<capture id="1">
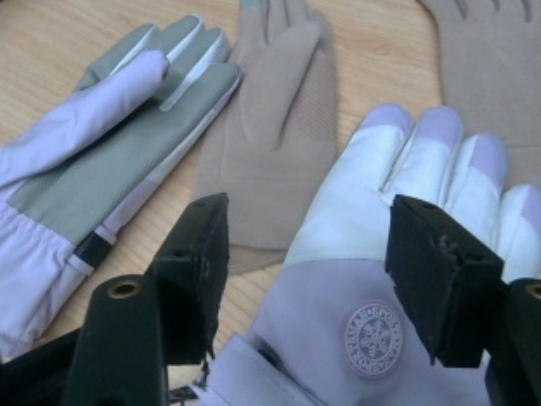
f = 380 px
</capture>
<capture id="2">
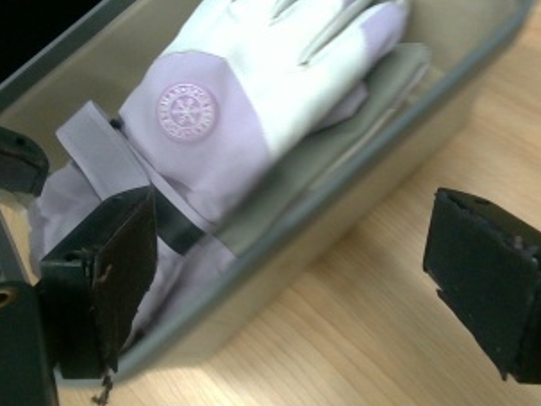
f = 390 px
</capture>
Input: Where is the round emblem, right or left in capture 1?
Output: right
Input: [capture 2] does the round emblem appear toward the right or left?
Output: left
